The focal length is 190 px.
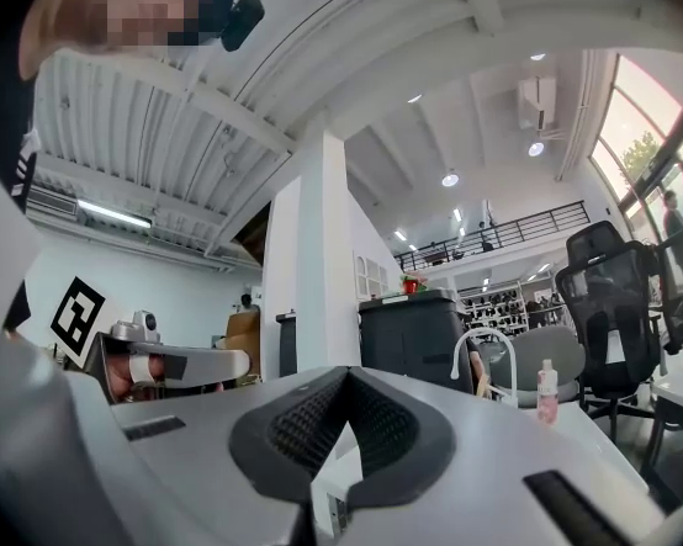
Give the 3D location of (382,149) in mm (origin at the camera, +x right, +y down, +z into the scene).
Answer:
(1105, -3409, 4507)

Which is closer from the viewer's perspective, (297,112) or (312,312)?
(312,312)

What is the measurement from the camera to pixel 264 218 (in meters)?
2.49

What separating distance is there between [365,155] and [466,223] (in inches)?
157.72

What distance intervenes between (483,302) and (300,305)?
645.7cm

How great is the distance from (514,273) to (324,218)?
6.77 metres

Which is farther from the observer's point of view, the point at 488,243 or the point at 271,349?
the point at 488,243

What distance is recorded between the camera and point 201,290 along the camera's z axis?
3590 millimetres

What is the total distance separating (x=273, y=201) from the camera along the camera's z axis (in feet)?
6.58

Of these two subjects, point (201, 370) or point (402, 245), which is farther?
point (402, 245)

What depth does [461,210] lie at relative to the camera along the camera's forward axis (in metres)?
5.44

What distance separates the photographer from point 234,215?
2.28 meters

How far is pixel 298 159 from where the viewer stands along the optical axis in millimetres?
1559

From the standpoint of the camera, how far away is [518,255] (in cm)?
408.8

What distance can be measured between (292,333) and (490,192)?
6.62m

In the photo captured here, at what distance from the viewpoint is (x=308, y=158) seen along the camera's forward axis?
1204 mm

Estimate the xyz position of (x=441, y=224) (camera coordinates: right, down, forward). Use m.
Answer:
(3.517, -1.705, 5.907)

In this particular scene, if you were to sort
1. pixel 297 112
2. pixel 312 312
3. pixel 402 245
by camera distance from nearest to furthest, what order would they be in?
pixel 312 312 → pixel 297 112 → pixel 402 245

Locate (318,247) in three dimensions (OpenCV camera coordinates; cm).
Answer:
(-11.3, -12.8, 91.0)

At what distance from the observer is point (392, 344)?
87.8 centimetres

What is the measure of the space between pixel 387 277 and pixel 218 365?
9.874ft

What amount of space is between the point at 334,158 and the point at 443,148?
16.113 ft

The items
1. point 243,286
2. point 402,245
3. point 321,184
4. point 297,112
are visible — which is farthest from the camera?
point 402,245
